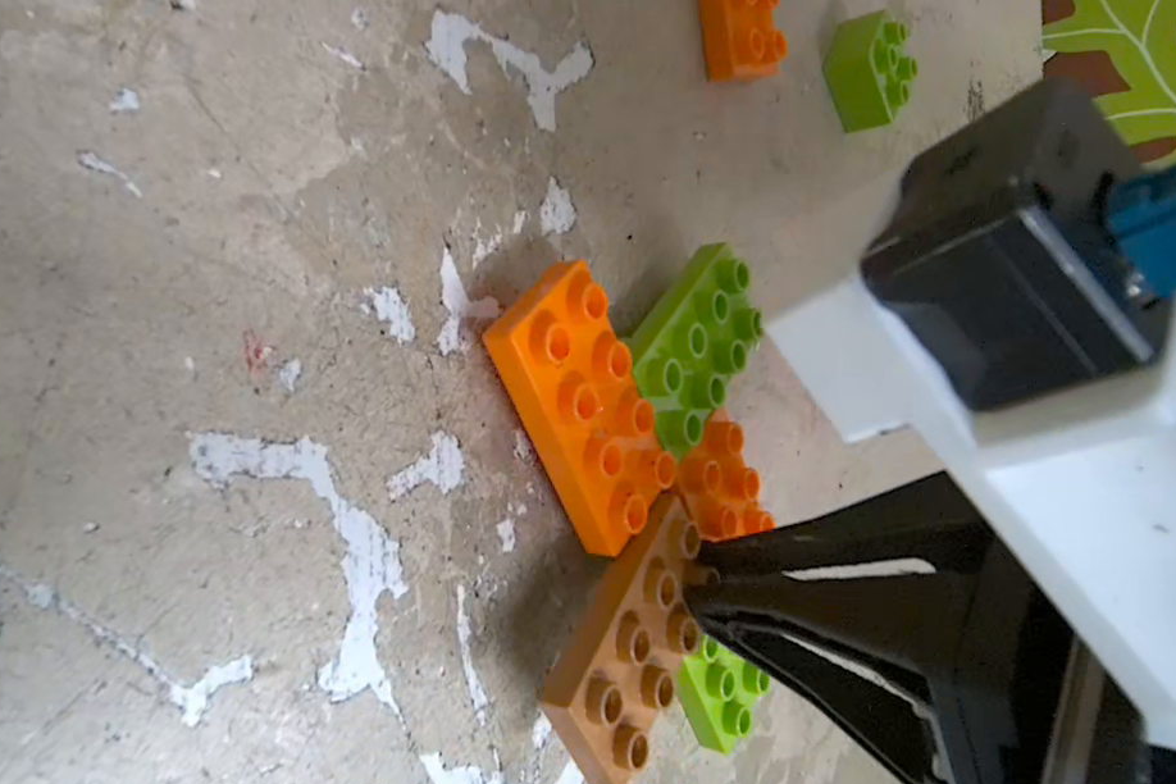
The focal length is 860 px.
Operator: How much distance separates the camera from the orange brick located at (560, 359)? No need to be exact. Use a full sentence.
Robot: The camera sees the orange brick located at (560, 359) at a depth of 20 centimetres.
